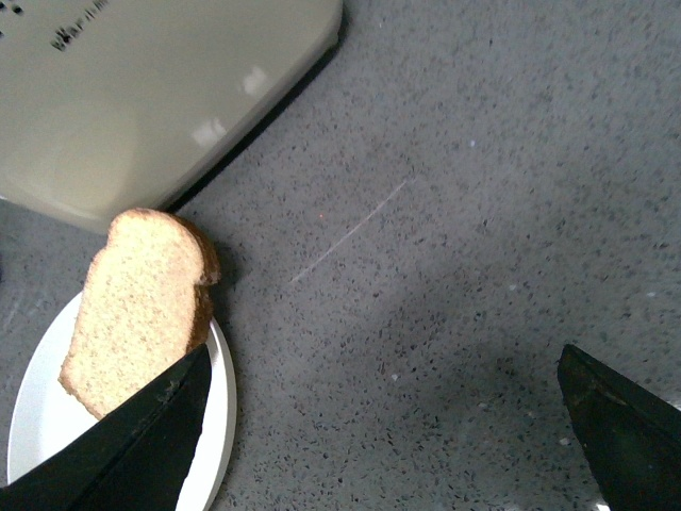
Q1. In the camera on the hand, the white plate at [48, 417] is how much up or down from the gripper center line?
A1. Down 17.4 cm

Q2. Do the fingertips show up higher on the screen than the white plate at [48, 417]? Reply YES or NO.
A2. YES

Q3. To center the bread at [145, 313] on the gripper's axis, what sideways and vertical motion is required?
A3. Left 12.6 cm and down 8.5 cm

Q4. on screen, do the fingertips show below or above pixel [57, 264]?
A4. Below

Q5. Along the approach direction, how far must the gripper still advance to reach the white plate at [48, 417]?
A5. 12.4 cm

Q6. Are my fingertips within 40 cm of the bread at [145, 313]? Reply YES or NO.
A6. YES

